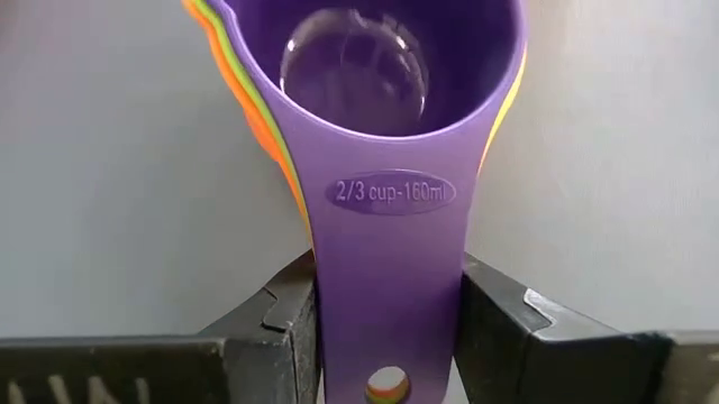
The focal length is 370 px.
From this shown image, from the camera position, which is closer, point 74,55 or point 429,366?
point 429,366

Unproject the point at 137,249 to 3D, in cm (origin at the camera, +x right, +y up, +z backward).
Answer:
(-8.5, -1.9, -14.0)

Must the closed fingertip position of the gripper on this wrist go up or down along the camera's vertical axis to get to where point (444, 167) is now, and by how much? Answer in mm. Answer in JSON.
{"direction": "up", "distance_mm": 25}

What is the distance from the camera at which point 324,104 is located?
4.48 inches

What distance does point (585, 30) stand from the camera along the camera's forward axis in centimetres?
17.4

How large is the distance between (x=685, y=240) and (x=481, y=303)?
146 millimetres

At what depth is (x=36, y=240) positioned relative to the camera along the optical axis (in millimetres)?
138

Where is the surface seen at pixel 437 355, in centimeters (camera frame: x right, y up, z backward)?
(1.9, -3.6, -8.5)

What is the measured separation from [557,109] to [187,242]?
0.170m

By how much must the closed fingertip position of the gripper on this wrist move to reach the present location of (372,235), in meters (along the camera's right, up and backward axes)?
(-0.008, 0.011, 0.032)

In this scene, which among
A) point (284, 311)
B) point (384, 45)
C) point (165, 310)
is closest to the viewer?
point (284, 311)

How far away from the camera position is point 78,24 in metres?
0.154

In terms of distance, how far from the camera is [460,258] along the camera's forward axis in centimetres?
8.0

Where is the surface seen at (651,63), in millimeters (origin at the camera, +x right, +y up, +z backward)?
(141, 66, -173)

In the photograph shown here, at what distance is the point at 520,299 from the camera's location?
69 millimetres

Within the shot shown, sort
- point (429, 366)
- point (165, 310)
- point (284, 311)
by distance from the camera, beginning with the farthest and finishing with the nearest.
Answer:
point (165, 310), point (429, 366), point (284, 311)

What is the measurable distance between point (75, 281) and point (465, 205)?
145mm

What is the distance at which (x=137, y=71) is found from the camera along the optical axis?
0.501 ft

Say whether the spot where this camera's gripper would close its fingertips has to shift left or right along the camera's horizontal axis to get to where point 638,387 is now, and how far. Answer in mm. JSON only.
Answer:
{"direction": "right", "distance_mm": 19}

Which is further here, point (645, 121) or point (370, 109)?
point (645, 121)

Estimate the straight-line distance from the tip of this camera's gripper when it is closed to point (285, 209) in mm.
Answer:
57

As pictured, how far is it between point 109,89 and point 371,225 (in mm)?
139

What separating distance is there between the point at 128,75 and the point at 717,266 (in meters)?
0.265

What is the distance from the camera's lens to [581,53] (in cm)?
17.2

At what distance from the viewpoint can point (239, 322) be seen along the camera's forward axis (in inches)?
2.44

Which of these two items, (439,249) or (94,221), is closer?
(439,249)

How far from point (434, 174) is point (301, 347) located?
4.3 cm
